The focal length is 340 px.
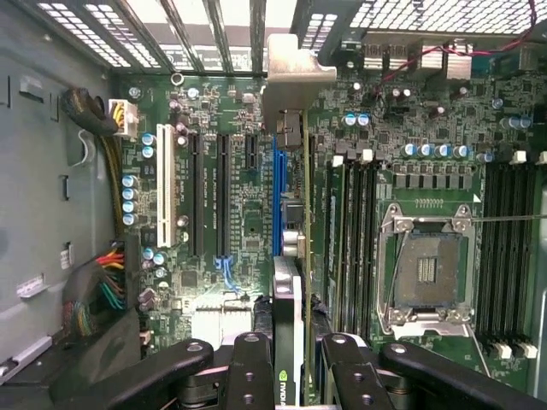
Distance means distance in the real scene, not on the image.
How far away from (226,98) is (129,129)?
7.1cm

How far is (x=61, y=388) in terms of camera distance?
144 millimetres

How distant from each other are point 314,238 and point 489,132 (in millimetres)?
157

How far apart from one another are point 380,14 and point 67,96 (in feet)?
0.59

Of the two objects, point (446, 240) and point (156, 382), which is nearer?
point (156, 382)

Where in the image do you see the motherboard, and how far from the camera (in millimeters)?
(248, 213), 252 millimeters

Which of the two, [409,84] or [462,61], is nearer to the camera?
[462,61]

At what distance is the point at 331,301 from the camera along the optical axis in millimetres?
257

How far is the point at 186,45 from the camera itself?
0.636ft

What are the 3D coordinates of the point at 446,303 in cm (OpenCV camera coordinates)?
(13.6, 7.4, 26.2)

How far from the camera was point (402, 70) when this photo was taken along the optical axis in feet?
0.77

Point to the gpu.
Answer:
(290,329)

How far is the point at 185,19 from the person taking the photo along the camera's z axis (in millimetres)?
164

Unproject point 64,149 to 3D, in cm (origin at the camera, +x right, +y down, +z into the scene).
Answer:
(-11.7, -3.3, 18.8)

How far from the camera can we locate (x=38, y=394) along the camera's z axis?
13.4cm

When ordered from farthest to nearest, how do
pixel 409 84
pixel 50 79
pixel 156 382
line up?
pixel 409 84
pixel 50 79
pixel 156 382

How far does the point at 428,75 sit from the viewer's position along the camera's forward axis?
9.30 inches

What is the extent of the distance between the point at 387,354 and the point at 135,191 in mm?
205

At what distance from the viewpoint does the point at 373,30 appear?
21.2cm
